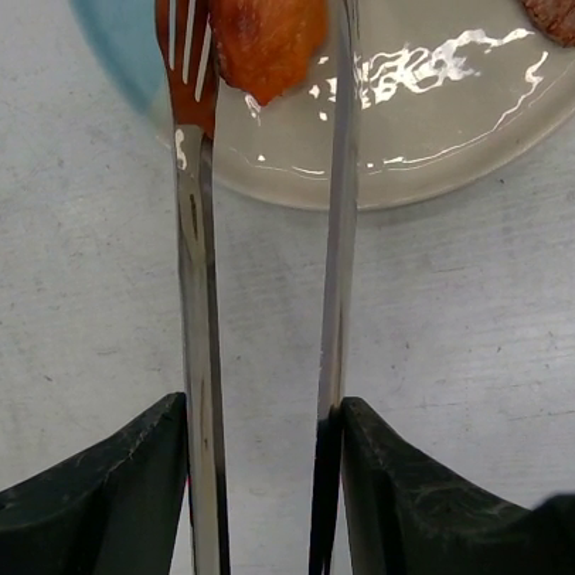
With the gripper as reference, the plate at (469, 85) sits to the right.
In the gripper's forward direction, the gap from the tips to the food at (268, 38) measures 10.5 cm.
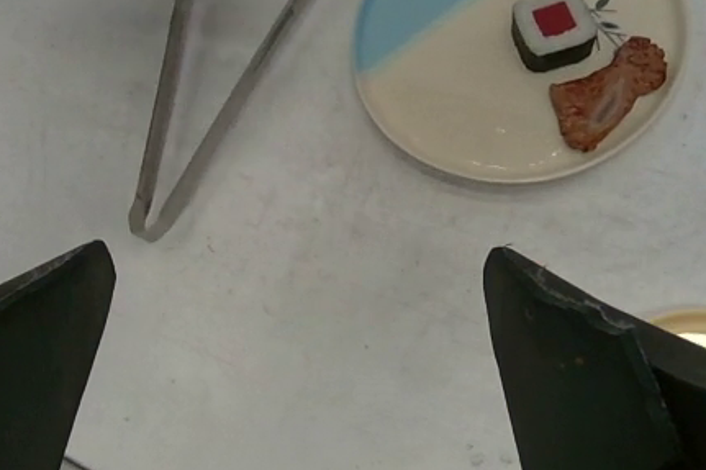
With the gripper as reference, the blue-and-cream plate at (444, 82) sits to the right.
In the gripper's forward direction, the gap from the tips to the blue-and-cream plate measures 23.7 cm.
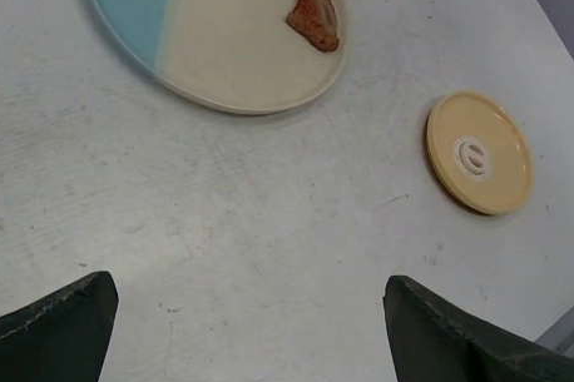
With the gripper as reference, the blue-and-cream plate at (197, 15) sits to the left.
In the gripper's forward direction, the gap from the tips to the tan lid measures 23.5 cm.
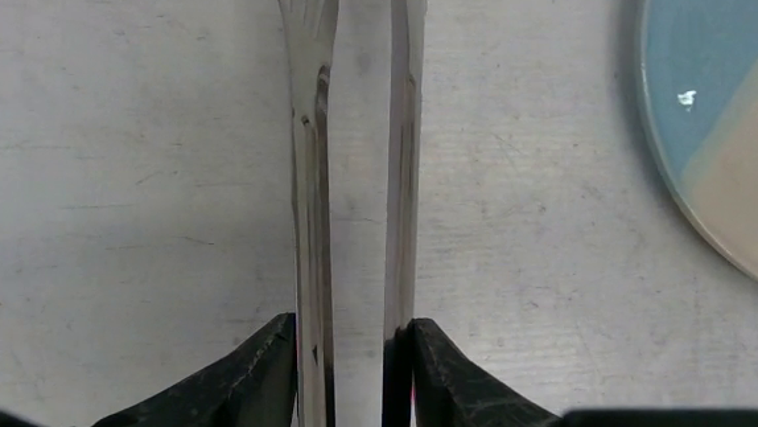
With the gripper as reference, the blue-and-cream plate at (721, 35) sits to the right.
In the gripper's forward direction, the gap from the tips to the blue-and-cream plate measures 11.2 cm.
